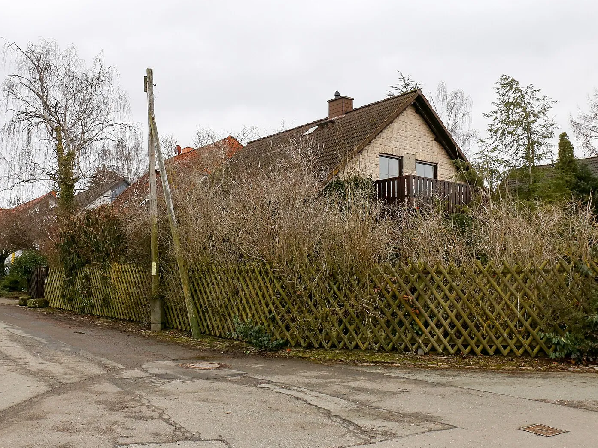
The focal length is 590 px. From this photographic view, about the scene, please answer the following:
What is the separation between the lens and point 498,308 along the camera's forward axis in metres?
10.1

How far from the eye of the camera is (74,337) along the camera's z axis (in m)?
13.8

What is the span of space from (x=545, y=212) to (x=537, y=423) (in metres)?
5.97

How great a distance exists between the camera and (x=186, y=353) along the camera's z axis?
454 inches

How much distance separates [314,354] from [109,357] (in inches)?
152

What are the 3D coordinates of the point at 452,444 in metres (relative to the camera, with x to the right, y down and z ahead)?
(1.39, 2.01, 5.43)

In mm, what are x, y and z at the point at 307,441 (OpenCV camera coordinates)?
(77, 2046, 5487)

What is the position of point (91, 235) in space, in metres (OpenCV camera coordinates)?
(-6.64, 0.35, 18.23)

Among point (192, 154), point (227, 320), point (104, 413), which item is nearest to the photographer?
point (104, 413)

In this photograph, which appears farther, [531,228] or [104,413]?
[531,228]

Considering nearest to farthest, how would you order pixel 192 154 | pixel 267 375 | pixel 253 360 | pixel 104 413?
pixel 104 413, pixel 267 375, pixel 253 360, pixel 192 154

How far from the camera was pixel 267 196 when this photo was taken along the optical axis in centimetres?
1223

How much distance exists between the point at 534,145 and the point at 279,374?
17.9 metres

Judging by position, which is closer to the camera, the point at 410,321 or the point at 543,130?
the point at 410,321

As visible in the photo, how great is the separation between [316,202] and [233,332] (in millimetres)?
3419

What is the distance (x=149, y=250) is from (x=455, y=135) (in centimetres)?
2879

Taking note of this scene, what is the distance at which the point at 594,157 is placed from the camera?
28731 millimetres

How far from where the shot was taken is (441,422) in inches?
245

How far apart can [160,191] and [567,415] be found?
46.0ft

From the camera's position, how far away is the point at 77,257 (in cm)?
1922

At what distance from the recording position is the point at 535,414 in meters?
6.56

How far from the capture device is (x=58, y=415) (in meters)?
6.29

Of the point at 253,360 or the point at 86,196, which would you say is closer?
the point at 253,360
